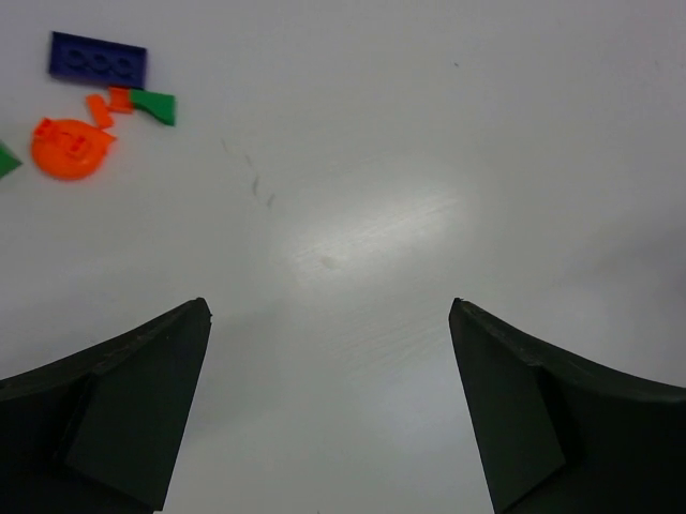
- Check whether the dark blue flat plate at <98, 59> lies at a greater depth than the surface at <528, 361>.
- yes
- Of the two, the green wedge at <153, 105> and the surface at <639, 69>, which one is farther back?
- the surface at <639, 69>
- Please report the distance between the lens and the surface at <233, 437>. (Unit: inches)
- about 12.8 inches
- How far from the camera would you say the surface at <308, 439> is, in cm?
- about 34.2 centimetres
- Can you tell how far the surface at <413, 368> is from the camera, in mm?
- about 370 millimetres
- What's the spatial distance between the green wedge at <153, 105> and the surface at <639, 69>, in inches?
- about 19.8 inches
